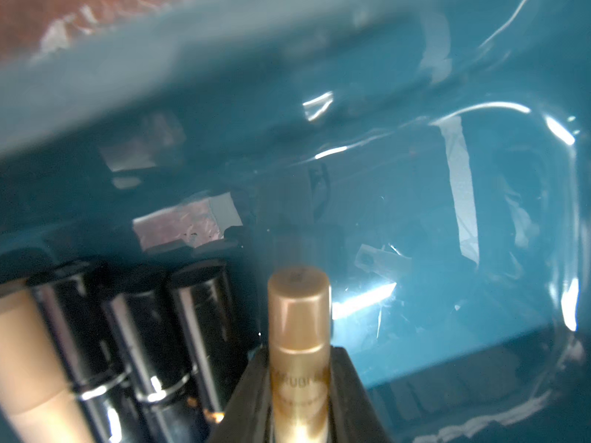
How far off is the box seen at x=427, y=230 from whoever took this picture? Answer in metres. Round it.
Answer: 0.09 metres
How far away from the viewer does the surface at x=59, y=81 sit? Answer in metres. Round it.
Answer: 0.08 metres
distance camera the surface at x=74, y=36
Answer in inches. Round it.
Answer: 3 inches
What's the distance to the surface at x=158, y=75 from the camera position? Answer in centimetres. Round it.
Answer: 8 centimetres
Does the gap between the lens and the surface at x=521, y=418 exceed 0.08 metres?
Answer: Yes
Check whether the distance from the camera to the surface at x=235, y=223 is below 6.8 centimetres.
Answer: No
